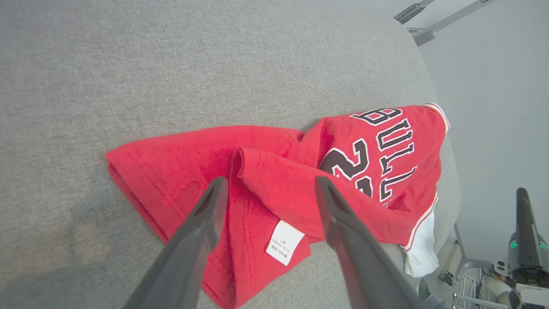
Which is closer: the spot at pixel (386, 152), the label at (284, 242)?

The label at (284, 242), I think.

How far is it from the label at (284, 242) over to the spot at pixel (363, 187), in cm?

My estimate is 10.8 cm.

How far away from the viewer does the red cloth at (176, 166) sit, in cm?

It's roughly 15.2 cm from the lens.

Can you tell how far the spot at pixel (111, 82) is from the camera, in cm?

15.8 cm.

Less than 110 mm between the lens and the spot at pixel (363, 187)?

no

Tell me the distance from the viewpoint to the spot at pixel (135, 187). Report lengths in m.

Close to 0.135 m.

